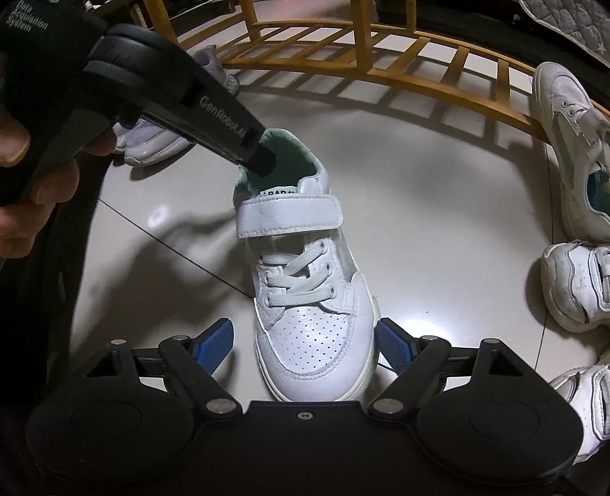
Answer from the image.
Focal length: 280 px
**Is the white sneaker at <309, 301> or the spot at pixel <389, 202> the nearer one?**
white sneaker at <309, 301>

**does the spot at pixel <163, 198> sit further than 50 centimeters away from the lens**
No

